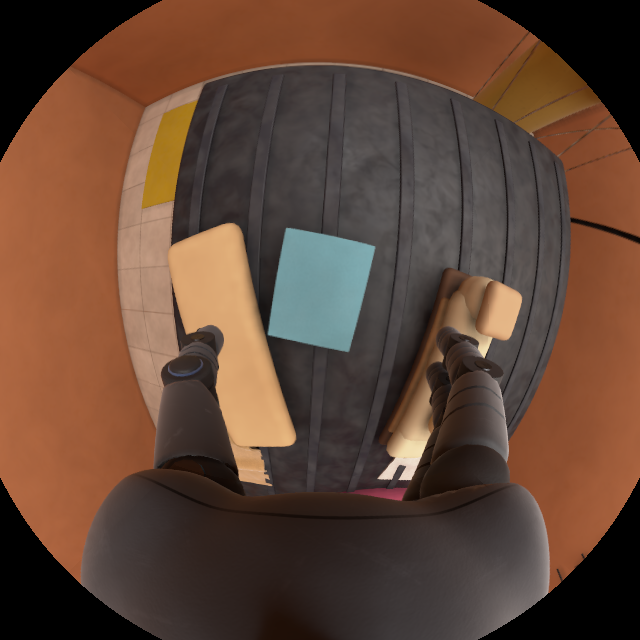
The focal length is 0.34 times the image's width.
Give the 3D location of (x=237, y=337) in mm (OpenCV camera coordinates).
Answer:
(-112, 24, 276)

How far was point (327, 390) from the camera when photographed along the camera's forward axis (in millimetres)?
340

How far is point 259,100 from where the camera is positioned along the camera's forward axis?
0.683 feet

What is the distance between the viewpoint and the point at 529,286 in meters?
0.27

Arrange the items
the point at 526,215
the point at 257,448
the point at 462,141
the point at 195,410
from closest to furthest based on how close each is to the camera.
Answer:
the point at 195,410 → the point at 462,141 → the point at 526,215 → the point at 257,448

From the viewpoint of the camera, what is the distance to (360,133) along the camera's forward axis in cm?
22.6

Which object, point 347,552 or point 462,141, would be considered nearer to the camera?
point 347,552

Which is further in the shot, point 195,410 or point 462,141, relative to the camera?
point 462,141

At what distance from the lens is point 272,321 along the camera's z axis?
0.27 metres

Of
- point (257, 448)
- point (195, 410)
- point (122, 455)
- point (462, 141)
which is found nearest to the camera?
point (195, 410)

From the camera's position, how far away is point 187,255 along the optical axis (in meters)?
0.25

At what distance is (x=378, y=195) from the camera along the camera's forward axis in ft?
0.83

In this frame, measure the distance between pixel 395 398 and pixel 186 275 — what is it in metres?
0.38

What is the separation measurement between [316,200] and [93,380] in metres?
1.76

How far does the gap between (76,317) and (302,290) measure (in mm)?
1578

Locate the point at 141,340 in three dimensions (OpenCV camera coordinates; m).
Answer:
(-1.316, 0.151, 1.197)

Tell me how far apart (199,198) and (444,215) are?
1.210 ft

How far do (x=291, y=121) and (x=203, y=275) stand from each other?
26.6 cm

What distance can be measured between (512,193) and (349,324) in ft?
1.25

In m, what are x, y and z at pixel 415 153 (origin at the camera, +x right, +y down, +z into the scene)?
(0.141, -0.246, 0.229)

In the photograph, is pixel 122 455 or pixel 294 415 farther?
pixel 122 455

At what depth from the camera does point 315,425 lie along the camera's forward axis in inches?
14.02

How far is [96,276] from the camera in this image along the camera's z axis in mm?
861
